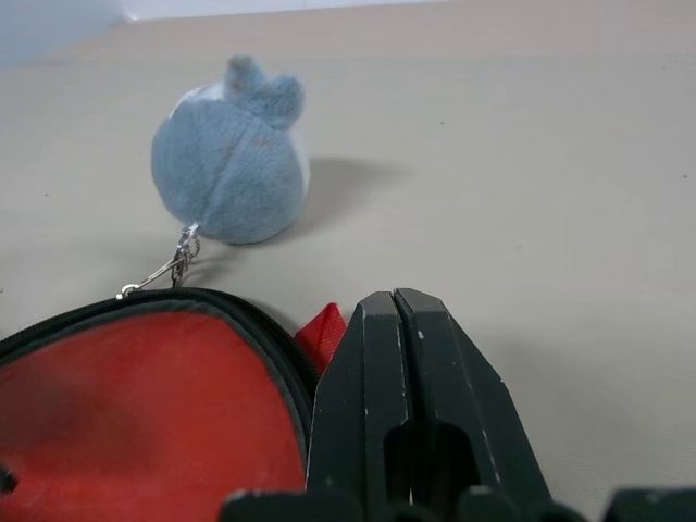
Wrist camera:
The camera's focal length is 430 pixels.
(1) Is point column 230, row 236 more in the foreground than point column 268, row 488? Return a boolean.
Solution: False
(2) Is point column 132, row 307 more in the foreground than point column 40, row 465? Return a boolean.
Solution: False
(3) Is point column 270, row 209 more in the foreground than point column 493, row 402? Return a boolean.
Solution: False
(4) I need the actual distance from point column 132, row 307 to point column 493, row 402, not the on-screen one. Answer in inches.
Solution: Roughly 6.0 inches
